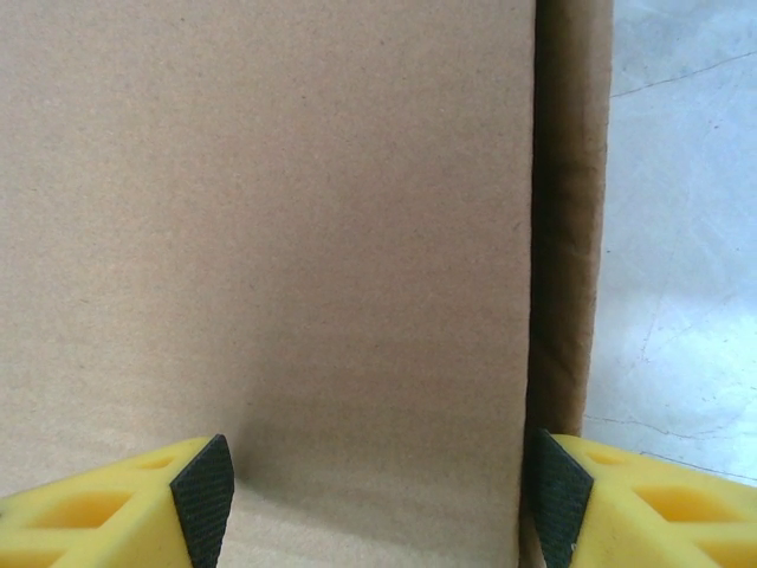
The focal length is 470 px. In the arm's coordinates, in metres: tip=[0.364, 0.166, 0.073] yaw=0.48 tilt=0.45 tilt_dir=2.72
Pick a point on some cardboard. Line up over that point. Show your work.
Cardboard: pixel (272, 213)
Where the gripper would land: (384, 453)
Offset right in the picture: about -0.023 m
Offset up in the picture: about 0.049 m
Picture right, in the arm's axes = (cos(yaw), sin(yaw)) = (cos(0.48), sin(0.48)) = (0.887, 0.462)
Picture up, in the arm's axes = (-sin(yaw), cos(yaw)) = (-0.462, 0.887)
Move = offset right * picture right + offset up * picture up = -0.023 * (0.887, 0.462) + 0.049 * (-0.462, 0.887) = (-0.043, 0.033) m
New position = tip + move = (0.364, 0.166) + (-0.043, 0.033) = (0.321, 0.199) m
Length of the move = sqrt((-0.043)^2 + 0.033^2) = 0.054 m
Already lined up (within 0.02 m)? 0.054 >= 0.02, so no
